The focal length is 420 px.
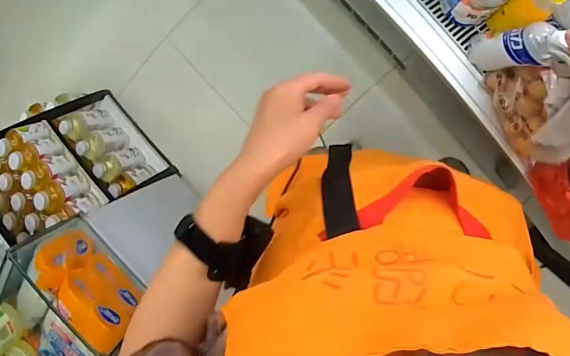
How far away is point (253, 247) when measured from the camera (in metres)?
0.402

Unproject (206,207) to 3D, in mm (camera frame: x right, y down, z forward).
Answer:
(-68, 23, 361)

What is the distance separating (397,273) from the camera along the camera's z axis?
0.256m

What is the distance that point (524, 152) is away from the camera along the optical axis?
22.54 inches

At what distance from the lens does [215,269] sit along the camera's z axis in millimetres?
362

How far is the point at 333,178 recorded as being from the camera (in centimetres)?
43.2

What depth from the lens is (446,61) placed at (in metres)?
0.619

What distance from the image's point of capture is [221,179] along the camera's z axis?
1.218 feet

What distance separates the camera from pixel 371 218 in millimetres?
374

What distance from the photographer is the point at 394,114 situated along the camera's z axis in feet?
3.767
